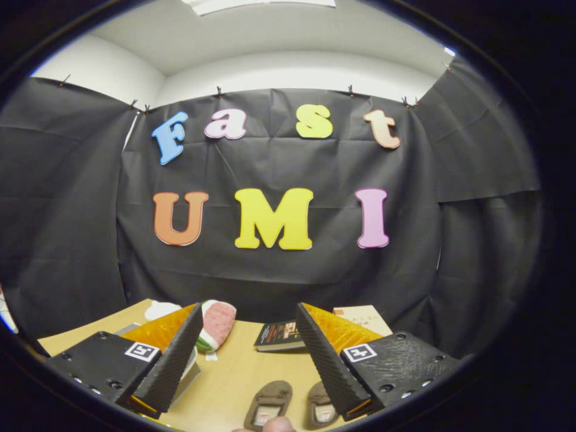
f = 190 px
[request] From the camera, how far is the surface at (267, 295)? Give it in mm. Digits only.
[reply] 817
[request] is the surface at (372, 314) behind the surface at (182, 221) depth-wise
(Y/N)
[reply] N
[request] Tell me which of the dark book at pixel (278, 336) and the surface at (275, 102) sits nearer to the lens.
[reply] dark book at pixel (278, 336)
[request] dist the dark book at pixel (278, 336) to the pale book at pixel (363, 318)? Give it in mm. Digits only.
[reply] 297
